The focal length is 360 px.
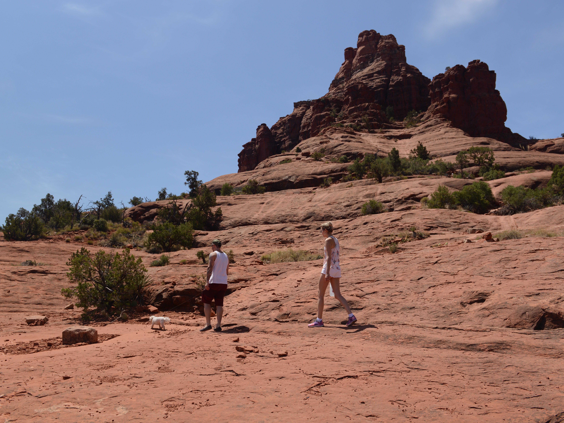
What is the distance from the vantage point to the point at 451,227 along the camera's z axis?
49.4 feet

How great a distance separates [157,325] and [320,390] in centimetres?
550

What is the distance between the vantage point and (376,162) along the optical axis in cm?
3264

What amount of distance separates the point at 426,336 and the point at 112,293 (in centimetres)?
850

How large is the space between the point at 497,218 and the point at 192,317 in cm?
1418

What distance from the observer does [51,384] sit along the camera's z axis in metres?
4.00

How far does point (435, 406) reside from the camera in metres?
3.27

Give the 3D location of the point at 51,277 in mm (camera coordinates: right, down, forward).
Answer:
(-8717, 2484, 13382)

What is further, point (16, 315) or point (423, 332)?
point (16, 315)

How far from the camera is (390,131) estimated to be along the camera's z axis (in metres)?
65.9

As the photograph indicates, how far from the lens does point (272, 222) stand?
2554 cm

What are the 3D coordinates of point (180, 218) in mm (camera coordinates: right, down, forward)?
(-8172, 524, 28609)

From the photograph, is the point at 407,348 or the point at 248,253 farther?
the point at 248,253

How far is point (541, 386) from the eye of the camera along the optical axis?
11.6 feet

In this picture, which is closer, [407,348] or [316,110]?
[407,348]

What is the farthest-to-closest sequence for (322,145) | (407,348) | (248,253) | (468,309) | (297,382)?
(322,145)
(248,253)
(468,309)
(407,348)
(297,382)

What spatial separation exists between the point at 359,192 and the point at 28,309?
19.8 metres

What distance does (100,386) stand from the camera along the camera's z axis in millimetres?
3959

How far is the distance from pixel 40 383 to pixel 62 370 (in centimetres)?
56

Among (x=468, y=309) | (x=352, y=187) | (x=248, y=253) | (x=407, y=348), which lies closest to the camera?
(x=407, y=348)

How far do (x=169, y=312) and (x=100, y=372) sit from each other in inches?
224

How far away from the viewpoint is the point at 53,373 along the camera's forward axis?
4443 mm

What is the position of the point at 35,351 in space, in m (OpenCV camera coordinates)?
(-4.10, 2.34, 5.89)
